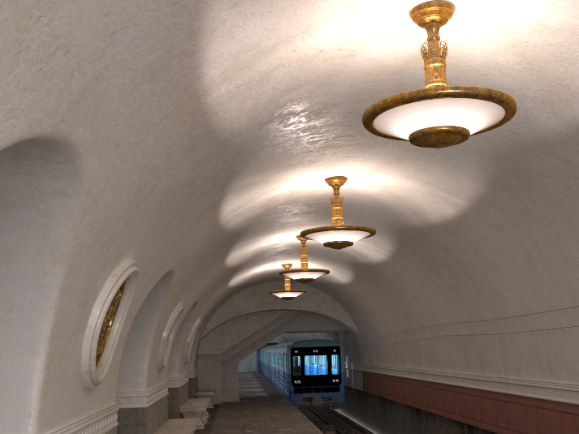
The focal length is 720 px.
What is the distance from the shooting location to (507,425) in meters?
11.1

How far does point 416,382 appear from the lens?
663 inches

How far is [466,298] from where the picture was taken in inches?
476

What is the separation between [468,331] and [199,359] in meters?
13.9

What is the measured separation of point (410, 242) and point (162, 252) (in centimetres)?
547

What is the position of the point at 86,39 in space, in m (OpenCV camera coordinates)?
(-0.87, -0.76, 3.16)

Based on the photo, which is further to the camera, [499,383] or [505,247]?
[499,383]

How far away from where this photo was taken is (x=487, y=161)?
303 inches

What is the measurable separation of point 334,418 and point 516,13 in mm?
23536

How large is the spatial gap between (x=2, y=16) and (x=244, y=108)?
329 centimetres

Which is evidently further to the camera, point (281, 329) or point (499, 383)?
point (281, 329)

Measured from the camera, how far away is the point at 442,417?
49.6 ft

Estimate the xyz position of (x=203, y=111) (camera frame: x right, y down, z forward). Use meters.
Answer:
(-0.62, -0.76, 5.24)

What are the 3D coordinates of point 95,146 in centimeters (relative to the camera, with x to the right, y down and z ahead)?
(-110, -40, 413)

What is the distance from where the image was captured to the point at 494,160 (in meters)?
7.60

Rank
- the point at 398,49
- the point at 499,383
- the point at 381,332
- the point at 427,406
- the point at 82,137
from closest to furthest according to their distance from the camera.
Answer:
the point at 82,137, the point at 398,49, the point at 499,383, the point at 427,406, the point at 381,332

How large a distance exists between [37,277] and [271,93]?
227 cm

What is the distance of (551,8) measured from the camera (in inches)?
187

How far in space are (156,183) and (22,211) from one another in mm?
1480

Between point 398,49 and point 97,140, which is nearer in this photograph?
point 97,140

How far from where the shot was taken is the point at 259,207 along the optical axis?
10.3 m

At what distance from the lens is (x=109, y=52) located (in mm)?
3436

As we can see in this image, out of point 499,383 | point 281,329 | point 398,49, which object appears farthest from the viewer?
point 281,329
